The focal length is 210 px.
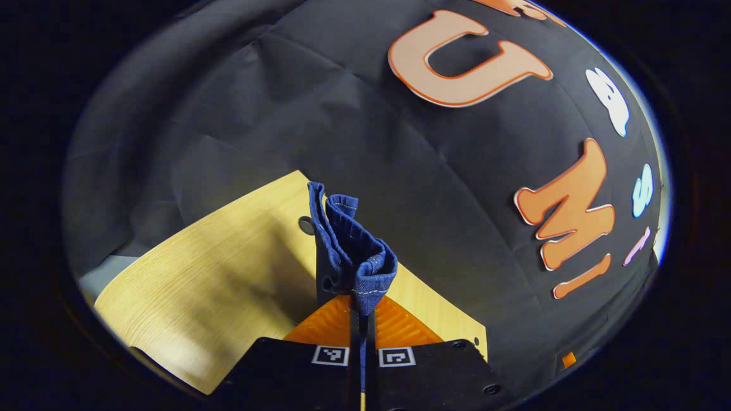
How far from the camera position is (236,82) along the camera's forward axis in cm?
36.8

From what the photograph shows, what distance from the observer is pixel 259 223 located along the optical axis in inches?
15.60

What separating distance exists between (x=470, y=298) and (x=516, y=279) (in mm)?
195

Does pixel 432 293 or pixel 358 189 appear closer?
pixel 358 189

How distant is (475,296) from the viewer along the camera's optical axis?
583 mm

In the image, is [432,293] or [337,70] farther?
[432,293]

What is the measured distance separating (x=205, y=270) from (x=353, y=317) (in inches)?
11.72

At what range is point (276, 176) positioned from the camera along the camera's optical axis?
598 millimetres

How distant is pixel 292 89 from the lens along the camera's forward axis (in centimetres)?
40.8

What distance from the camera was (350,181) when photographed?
0.537m

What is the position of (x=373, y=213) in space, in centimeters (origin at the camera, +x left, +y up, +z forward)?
(-2.2, -2.6, 56.9)

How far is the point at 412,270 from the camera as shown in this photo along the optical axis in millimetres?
648

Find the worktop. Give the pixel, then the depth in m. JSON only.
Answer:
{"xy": [212, 277], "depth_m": 0.242}

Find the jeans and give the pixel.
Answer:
[351, 251]

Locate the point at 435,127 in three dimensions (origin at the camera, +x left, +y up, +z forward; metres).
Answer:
(-0.147, 0.186, 0.379)

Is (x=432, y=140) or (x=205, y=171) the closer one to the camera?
(x=432, y=140)

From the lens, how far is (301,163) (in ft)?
1.831

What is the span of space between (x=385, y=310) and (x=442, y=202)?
1.356 feet

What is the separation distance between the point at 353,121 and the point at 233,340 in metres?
0.546
